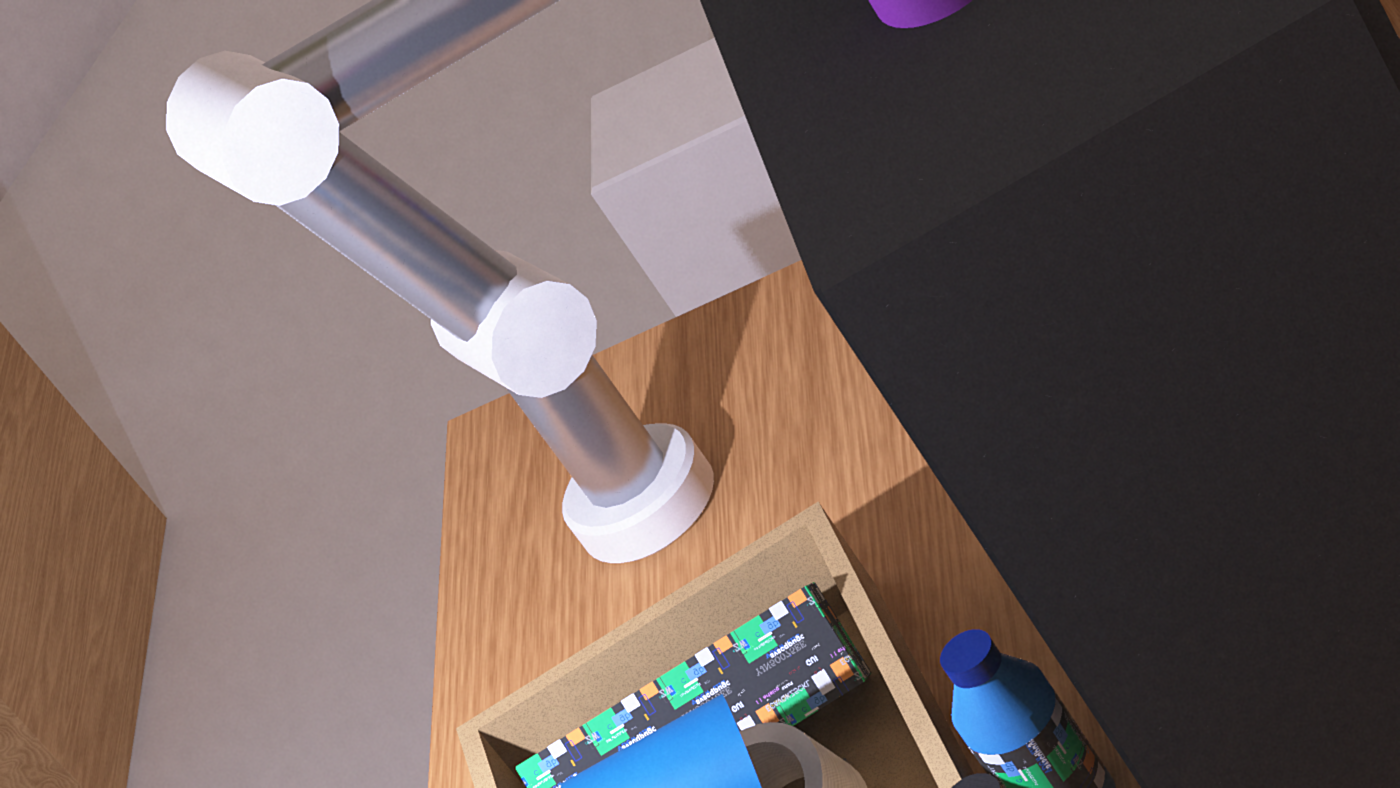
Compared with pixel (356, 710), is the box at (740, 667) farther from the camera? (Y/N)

N.

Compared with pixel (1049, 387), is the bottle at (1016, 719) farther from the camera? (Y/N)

Y.

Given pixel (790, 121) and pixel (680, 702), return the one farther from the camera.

Pixel (680, 702).

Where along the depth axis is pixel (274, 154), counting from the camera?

6.7 ft.

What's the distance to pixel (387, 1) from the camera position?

6.9 ft.

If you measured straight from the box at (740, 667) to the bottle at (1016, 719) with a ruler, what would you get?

0.7 ft.

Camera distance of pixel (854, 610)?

6.6 ft.

